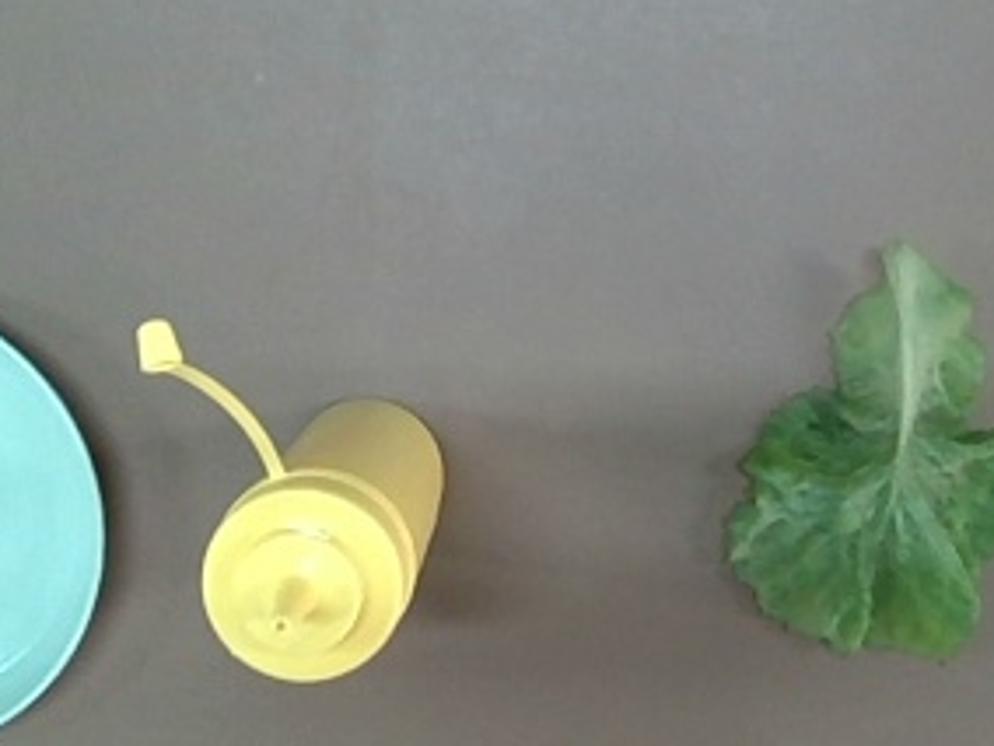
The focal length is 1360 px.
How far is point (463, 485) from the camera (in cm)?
57.0
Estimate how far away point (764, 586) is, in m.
0.569
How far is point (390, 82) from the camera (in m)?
0.548
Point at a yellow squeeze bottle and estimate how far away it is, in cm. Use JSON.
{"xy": [313, 562], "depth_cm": 39.8}
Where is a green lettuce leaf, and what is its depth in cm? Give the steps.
Pixel: (873, 516)
Edges: (799, 631), (982, 357)
Apparent size = sqrt((982 - 799)^2 + (631 - 357)^2) = 329 px
Real size ≈ 13.7 cm
Distance from the camera = focal length * real size / apparent size = 1360 * 13.7 / 329 = 56.6 cm
